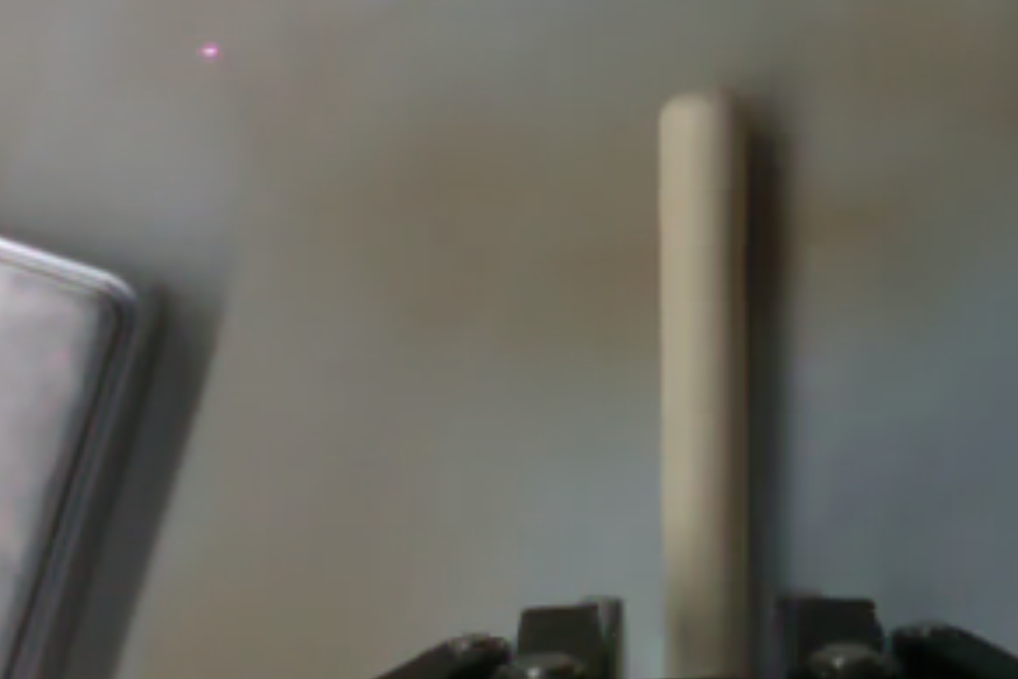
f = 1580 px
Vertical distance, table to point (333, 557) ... 0 inches
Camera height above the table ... 11 inches
